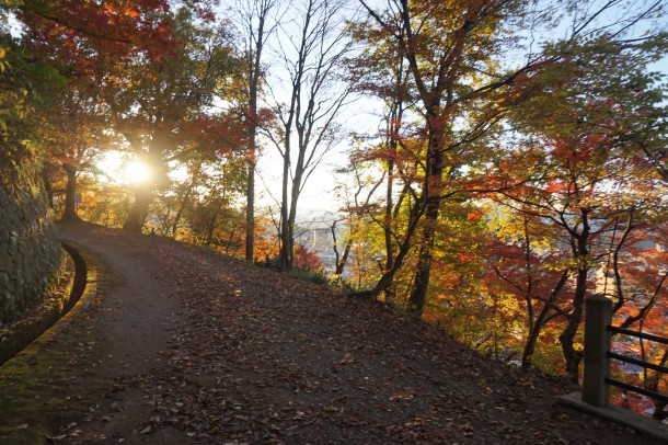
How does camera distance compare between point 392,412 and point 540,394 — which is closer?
point 392,412

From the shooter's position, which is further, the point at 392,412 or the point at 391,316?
the point at 391,316

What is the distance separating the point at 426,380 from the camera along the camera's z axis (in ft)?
19.1

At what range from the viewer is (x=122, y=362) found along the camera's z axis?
210 inches

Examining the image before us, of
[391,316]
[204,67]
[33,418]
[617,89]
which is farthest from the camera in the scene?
[204,67]

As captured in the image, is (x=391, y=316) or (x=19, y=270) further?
(x=391, y=316)

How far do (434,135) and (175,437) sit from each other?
7775 millimetres

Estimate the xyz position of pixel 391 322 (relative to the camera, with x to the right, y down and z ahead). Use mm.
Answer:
(1348, 2350, 8492)

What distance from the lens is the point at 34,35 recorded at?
363 inches

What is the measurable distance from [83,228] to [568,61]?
73.9 feet

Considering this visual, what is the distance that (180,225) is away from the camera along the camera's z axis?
29469 millimetres

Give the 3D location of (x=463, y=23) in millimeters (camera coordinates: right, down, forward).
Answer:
(3136, -4803, 8750)

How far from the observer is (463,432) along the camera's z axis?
4312mm

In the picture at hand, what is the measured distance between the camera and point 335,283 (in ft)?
46.0

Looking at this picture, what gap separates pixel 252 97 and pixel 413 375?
48.4 ft

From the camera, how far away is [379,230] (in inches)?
681

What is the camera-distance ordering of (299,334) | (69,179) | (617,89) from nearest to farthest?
(617,89)
(299,334)
(69,179)

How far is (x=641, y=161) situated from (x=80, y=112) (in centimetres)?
2119

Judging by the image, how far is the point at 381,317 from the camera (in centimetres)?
876

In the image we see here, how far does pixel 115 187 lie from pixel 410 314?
25110mm

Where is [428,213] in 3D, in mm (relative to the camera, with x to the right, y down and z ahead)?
(3059, -301, 11695)

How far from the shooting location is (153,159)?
19.4m

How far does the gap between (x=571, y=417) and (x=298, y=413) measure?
3.63 m
